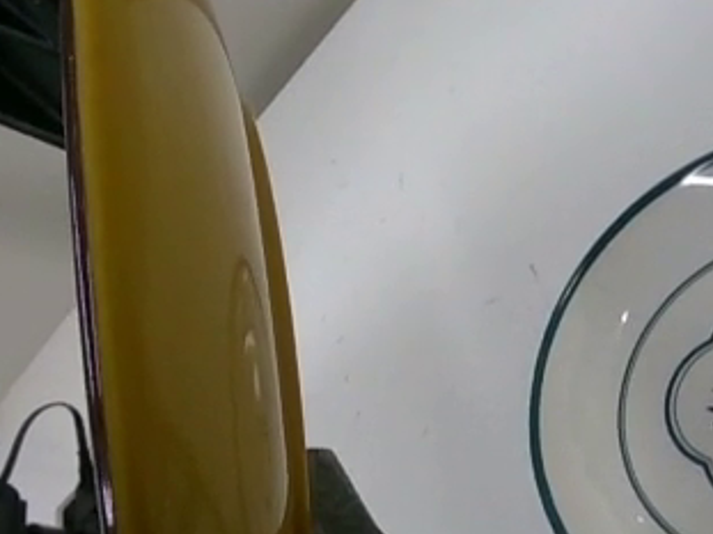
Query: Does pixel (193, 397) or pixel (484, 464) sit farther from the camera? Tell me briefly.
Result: pixel (484, 464)
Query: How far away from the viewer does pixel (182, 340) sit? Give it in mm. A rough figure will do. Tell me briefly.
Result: Somewhere near 77 mm.
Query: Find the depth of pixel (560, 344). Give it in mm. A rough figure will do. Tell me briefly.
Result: 369 mm.
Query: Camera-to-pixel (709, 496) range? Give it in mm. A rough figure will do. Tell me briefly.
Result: 310 mm or so.
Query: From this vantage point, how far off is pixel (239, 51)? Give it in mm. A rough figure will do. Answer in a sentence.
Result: I'd say 678 mm.
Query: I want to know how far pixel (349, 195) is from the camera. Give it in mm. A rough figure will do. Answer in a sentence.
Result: I'd say 562 mm.
